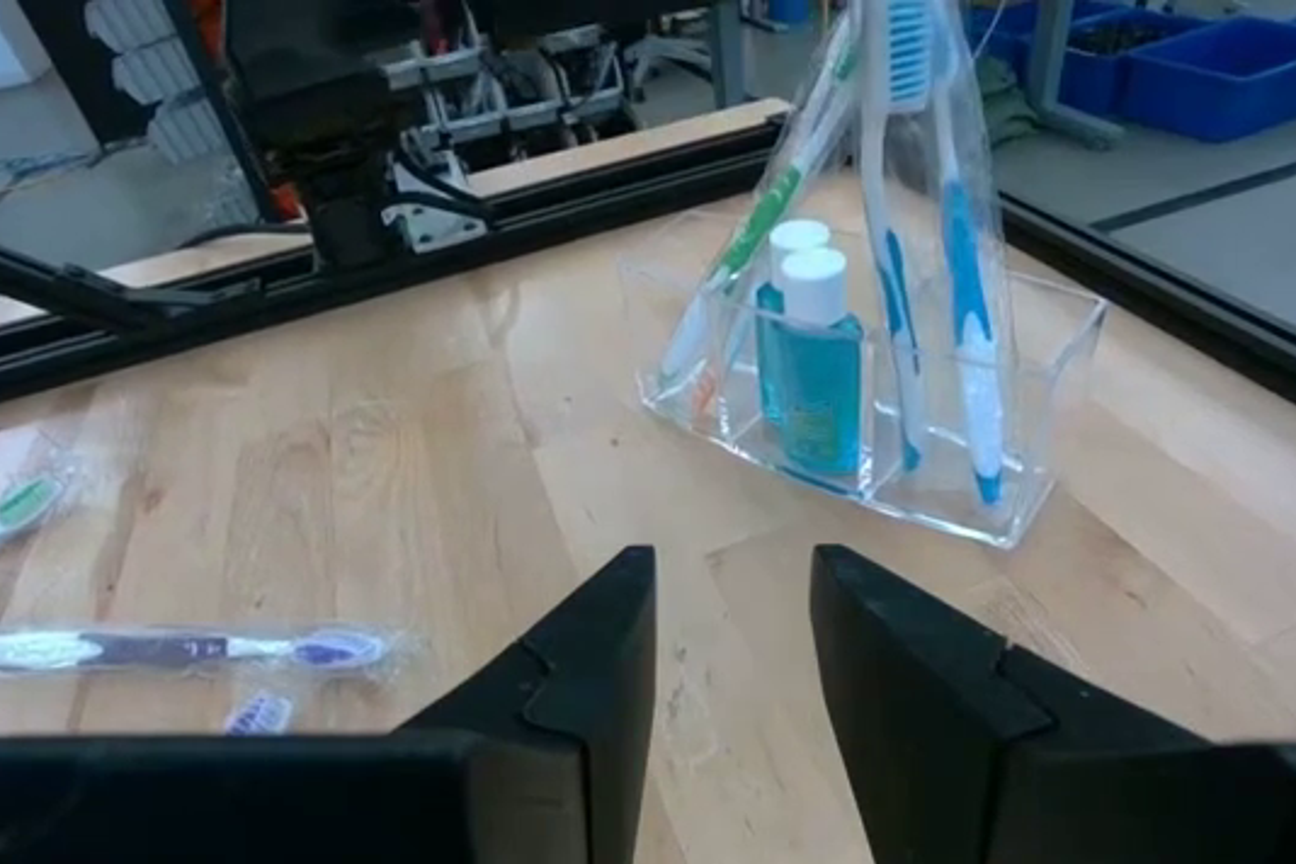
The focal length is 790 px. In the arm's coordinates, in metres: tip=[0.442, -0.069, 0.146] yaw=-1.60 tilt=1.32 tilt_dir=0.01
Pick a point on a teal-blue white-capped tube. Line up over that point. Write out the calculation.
Teal-blue white-capped tube: at (811, 340)
Where the gripper would land: below the picture
Error right in the picture ≈ 0.036 m
Error up in the picture ≈ 0.172 m
Picture right, in the arm's axes = (cos(yaw), sin(yaw)) = (cos(-1.60), sin(-1.60)) = (-0.029, -1.000)
Picture up, in the arm's axes = (-sin(yaw), cos(yaw)) = (1.000, -0.029)
Move = error right × picture right + error up × picture up = 0.036 × (-0.029, -1.000) + 0.172 × (1.000, -0.029) = (0.171, -0.041) m
New position = tip + move = (0.442, -0.069) + (0.171, -0.041) = (0.613, -0.110) m
Length of the move = √(0.171² + (-0.041)²) = 0.176 m
Lined up before the move (within 0.02 m)? 0.176 ≥ 0.02, so no
